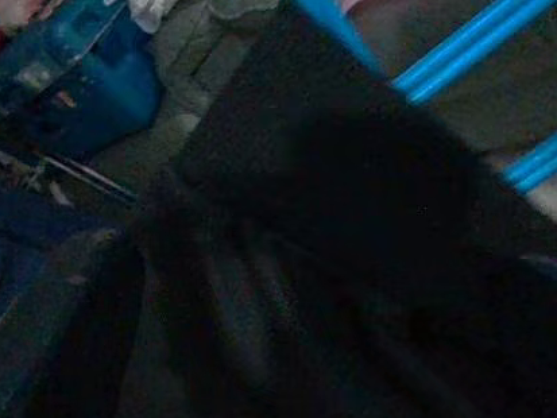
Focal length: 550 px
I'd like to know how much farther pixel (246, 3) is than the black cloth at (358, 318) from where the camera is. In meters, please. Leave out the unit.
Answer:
0.772
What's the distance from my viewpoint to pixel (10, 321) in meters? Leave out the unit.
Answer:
0.067
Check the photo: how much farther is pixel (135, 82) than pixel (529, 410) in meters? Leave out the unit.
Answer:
1.040
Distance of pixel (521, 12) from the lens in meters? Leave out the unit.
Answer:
0.139
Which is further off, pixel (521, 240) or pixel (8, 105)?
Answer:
pixel (8, 105)
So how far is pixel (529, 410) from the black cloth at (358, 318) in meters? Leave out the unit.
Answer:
0.041
